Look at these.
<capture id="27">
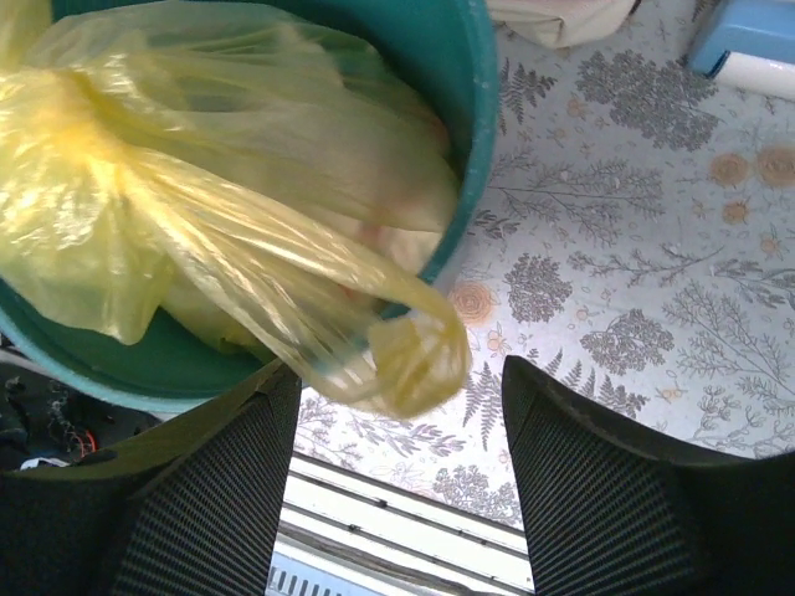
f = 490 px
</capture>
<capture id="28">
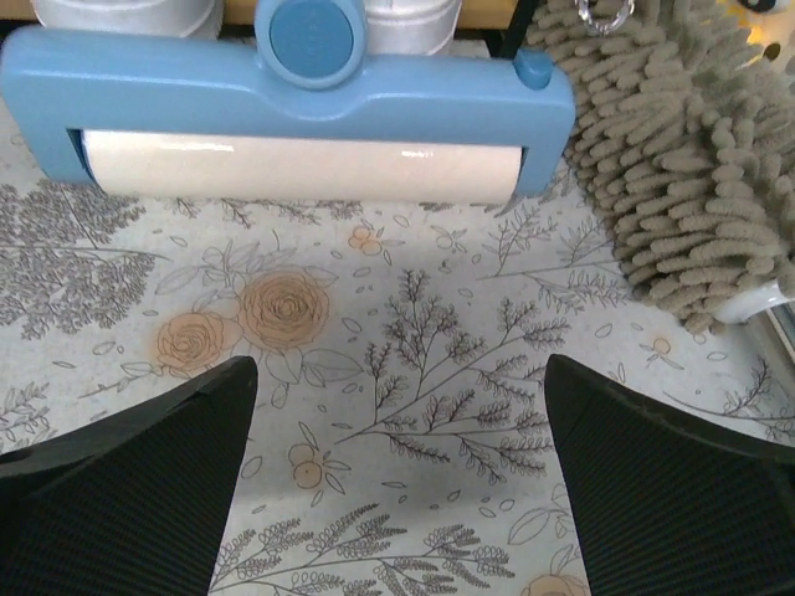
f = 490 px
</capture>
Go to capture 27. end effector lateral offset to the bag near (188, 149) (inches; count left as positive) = 3.0
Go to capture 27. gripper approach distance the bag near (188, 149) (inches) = 2.8
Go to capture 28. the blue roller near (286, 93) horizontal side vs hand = left
